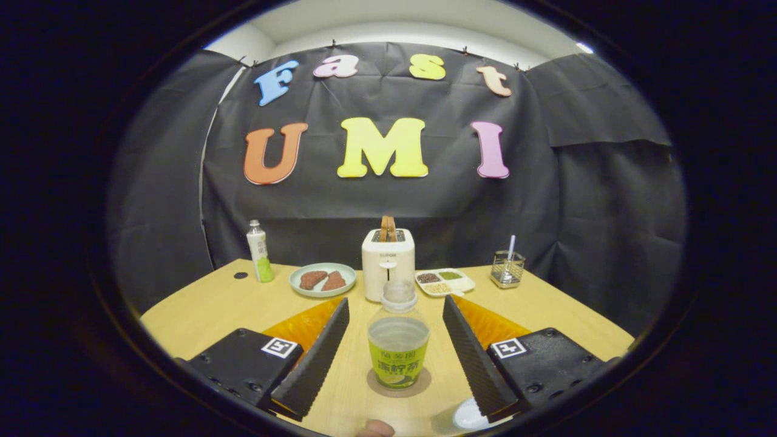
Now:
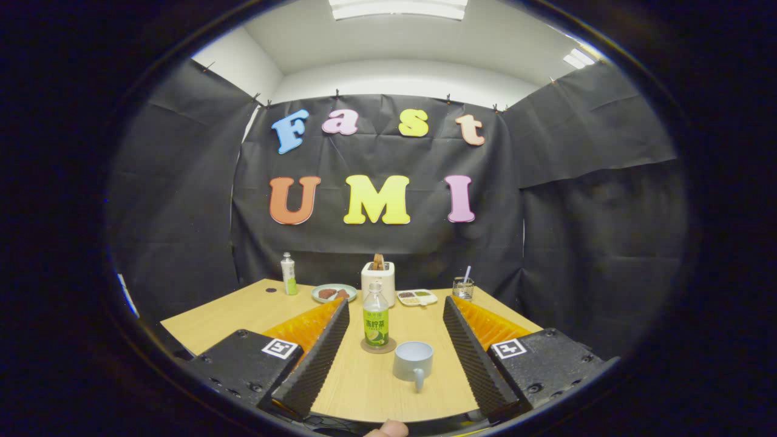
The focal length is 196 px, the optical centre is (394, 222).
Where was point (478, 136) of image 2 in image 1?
[503, 87]
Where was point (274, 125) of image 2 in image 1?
[258, 79]
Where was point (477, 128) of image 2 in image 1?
[501, 80]
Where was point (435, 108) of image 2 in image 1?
[451, 57]
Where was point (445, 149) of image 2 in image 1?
[468, 94]
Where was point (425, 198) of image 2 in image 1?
[446, 146]
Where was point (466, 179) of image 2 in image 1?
[496, 128]
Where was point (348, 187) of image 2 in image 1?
[344, 132]
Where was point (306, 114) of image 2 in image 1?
[295, 64]
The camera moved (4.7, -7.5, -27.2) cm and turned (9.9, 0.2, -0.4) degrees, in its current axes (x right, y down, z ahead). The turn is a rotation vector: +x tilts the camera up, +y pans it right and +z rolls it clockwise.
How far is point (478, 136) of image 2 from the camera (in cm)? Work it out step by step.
Match in image 1: (503, 87)
Lens distortion: too large to triangulate
Depth by eye ≈ 110.1 cm
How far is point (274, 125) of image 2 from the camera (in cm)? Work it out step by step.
Match in image 1: (258, 79)
Lens distortion: too large to triangulate
Depth by eye ≈ 98.5 cm
